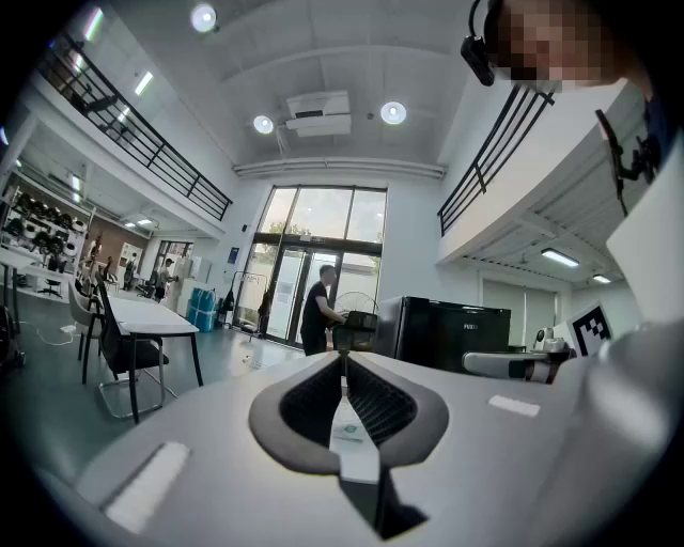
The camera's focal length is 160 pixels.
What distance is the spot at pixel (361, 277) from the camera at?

Depth: 3.654 m.

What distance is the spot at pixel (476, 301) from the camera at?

Depth: 2.872 m.

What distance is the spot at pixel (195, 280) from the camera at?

Depth: 3.498 m.

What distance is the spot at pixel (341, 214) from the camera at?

Depth: 4.135 m.

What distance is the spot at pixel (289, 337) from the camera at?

Depth: 3.528 m.

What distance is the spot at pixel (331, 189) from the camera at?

Depth: 4.402 m.

